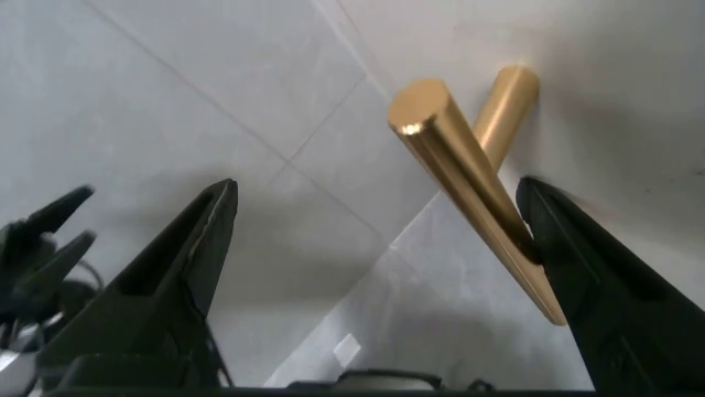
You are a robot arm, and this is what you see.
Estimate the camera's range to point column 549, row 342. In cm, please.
59.1 cm.
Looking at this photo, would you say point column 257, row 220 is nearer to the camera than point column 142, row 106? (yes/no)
No.
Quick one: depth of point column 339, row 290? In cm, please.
88.8 cm.
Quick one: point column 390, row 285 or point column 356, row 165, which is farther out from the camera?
Point column 390, row 285.
